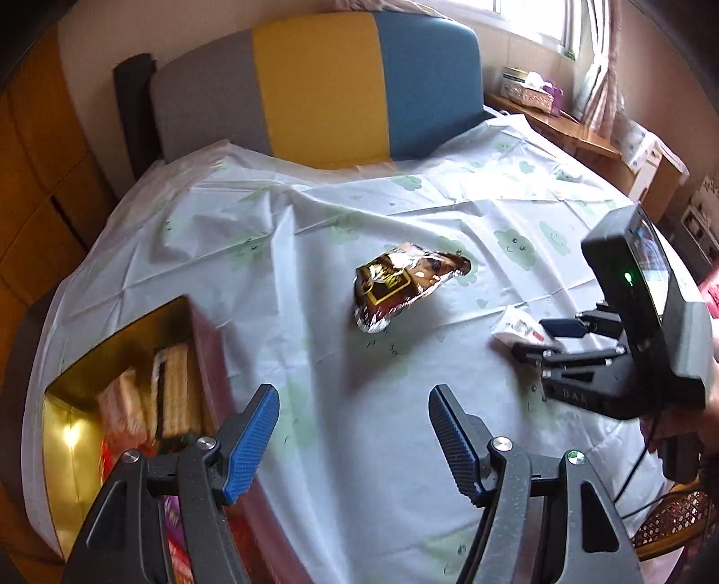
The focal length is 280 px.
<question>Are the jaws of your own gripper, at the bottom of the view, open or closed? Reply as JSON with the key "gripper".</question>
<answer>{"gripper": "open"}</answer>
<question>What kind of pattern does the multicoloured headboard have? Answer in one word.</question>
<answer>Stripes</answer>
<question>How far does the dark red box located at (135,382) lie from the point of view of this shot?</question>
<answer>The camera's distance to the dark red box located at (135,382) comes out to 208 millimeters.</answer>
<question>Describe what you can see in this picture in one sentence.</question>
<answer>A shiny brown and gold snack packet lies on a white sheet with green cloud-like prints covering a bed, with an open box of packaged snacks at the left and a hand-held black gripper device reaching in from the right.</answer>
